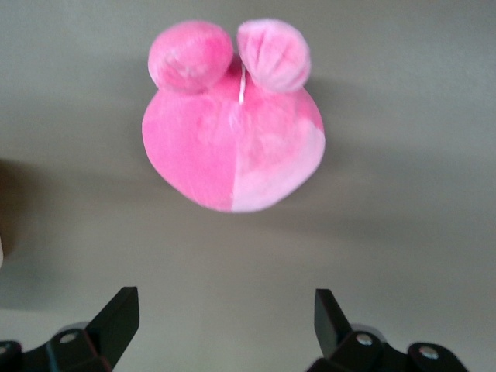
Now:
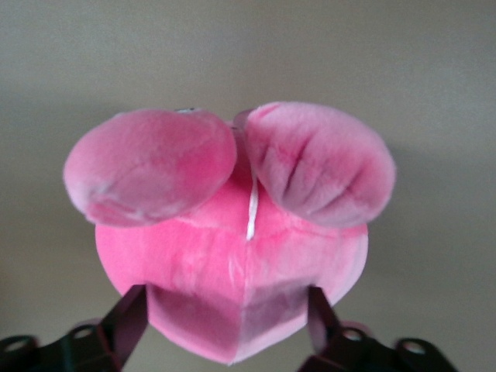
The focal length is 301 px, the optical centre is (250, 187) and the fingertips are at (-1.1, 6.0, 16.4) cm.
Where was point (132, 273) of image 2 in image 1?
[171, 143]
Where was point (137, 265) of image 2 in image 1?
[175, 134]
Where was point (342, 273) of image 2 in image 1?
[300, 142]
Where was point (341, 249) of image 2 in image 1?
[297, 124]
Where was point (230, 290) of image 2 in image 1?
[231, 134]
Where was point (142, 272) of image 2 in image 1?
[179, 139]
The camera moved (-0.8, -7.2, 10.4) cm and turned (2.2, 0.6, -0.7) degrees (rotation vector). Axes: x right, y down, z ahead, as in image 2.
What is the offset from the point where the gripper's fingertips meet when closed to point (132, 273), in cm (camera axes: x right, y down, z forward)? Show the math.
Match in image 1: (171, 143)
Lens distortion: small
Corrected for the turn = (171, 143) rotated by (-2.2, -0.6, 0.7) degrees = (168, 154)
Shift in y = 154 − 273 = -119 px
Pixels from centre = 154 − 187 = -33 px
Depth = (focal length × move down − pixels from centre × move ahead) ÷ shift = (301 × (-7.2) − (-33) × 10.4) ÷ (-119) = (-2167.2 − (-343.2)) ÷ (-119) = -1824 ÷ (-119) = 15.3 cm
Right of the camera = (x − centre x) × depth ÷ focal length = (132 − 250) × 15.3 ÷ 301 = -6.0 cm
Down from the camera = (y − centre y) × depth ÷ focal length = (273 − 187) × 15.3 ÷ 301 = 4.4 cm
From the fingertips = (right, down, depth) − fingertips = (-6.0, 4.4, 15.3) − (-1.1, 6.0, 16.4) = (-4.9, -1.6, -1.1) cm
Would the fingertips close on that exact spot? maybe
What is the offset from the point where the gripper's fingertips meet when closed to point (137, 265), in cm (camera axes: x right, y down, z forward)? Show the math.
Match in image 1: (175, 134)
Lens distortion: small
Corrected for the turn = (175, 134) rotated by (-2.2, -0.6, 0.7) degrees = (173, 145)
Shift in y = 145 − 265 = -120 px
Pixels from centre = 145 − 187 = -42 px
Depth = (focal length × move down − pixels from centre × move ahead) ÷ shift = (301 × (-7.2) − (-42) × 10.4) ÷ (-120) = (-2167.2 − (-436.8)) ÷ (-120) = -1730.4 ÷ (-120) = 14.4 cm
Right of the camera = (x − centre x) × depth ÷ focal length = (137 − 250) × 14.4 ÷ 301 = -5.4 cm
Down from the camera = (y − centre y) × depth ÷ focal length = (265 − 187) × 14.4 ÷ 301 = 3.7 cm
From the fingertips = (right, down, depth) − fingertips = (-5.4, 3.7, 14.4) − (-1.1, 6.0, 16.4) = (-4.3, -2.3, -2.0) cm
Would the fingertips close on that exact spot? no
